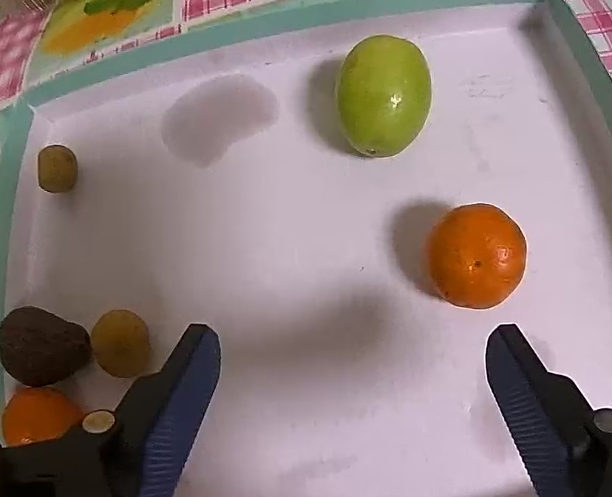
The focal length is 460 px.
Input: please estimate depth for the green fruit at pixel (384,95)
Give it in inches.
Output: 6.2
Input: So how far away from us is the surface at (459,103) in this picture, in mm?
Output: 188
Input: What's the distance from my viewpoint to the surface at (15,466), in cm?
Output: 6.6
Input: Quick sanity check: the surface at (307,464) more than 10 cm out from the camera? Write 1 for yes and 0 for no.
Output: 1
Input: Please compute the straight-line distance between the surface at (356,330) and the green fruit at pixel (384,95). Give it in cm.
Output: 8.8
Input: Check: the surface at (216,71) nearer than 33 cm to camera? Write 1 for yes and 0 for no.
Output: 1
